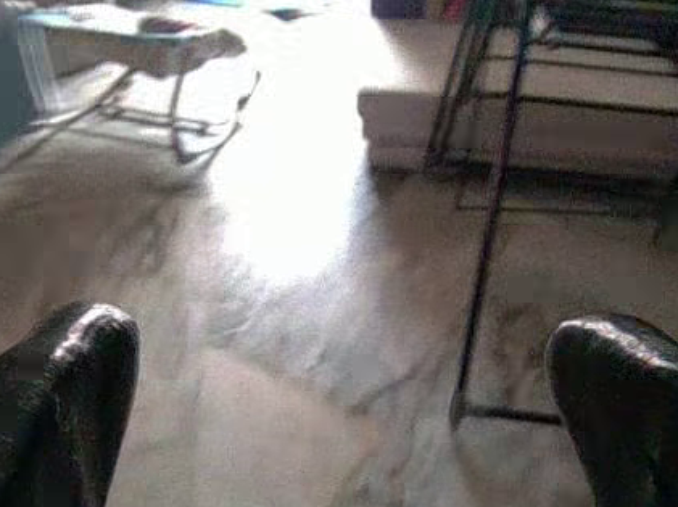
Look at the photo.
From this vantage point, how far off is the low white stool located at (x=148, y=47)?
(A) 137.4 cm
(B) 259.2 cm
A
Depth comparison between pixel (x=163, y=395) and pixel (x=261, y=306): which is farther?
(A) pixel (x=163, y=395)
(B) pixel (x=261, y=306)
B
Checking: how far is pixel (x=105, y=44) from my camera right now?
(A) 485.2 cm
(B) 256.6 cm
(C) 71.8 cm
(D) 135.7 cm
D
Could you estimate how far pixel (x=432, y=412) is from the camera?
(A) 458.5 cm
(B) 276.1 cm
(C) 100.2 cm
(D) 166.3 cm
C
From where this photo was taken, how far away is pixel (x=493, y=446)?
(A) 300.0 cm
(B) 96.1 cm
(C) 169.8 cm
B
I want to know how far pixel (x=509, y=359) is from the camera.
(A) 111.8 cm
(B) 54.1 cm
A
